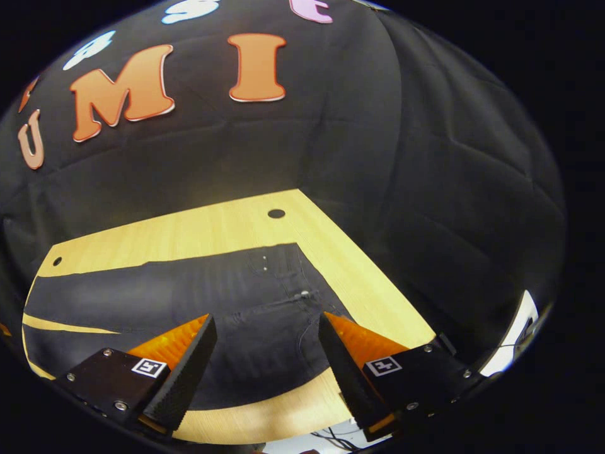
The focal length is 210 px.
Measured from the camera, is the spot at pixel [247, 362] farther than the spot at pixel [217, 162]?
no
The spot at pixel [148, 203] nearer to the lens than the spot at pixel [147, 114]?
no
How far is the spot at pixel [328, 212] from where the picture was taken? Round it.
about 84 centimeters
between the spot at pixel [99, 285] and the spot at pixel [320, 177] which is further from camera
the spot at pixel [320, 177]
